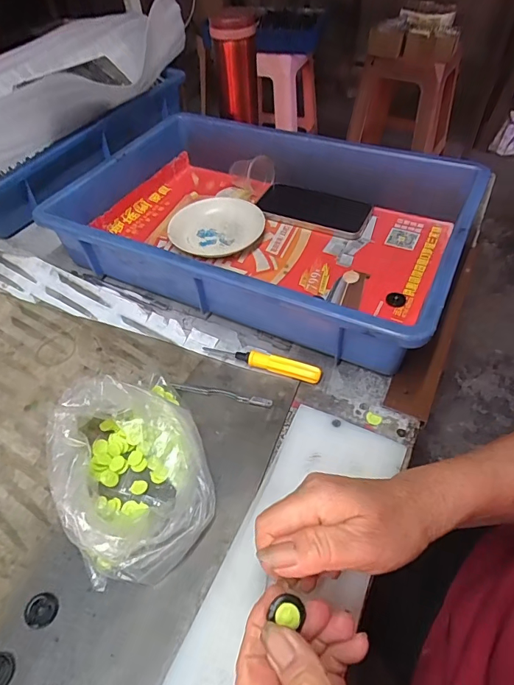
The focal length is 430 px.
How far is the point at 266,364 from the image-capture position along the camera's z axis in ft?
1.318

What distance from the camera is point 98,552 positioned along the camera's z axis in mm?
276

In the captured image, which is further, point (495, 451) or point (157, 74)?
point (157, 74)

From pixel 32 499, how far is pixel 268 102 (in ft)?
5.323

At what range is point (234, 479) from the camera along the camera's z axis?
34.2 centimetres

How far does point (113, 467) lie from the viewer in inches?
13.64

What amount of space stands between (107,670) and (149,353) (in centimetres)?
25.2

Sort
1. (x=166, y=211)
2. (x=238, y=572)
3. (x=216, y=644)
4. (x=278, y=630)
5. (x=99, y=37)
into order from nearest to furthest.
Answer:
1. (x=278, y=630)
2. (x=216, y=644)
3. (x=238, y=572)
4. (x=166, y=211)
5. (x=99, y=37)

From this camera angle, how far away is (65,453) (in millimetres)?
310

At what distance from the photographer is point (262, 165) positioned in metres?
0.578

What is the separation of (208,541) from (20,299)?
346mm

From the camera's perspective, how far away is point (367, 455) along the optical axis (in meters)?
0.339

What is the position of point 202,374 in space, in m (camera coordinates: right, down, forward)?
(-0.052, 0.030, 0.406)

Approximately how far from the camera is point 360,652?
0.739 ft

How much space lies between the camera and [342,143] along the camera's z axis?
0.513m

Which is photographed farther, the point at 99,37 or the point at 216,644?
the point at 99,37

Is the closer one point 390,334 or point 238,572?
point 238,572

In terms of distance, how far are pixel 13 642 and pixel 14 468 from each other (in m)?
0.128

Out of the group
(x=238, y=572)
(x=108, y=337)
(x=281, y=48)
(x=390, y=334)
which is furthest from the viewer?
(x=281, y=48)

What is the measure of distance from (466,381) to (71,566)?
3.433 feet

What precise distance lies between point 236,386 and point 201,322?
0.306 ft

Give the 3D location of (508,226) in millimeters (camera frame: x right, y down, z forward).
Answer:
(822, -379, 1401)

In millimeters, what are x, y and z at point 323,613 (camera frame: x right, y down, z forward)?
(36, 144, 229)
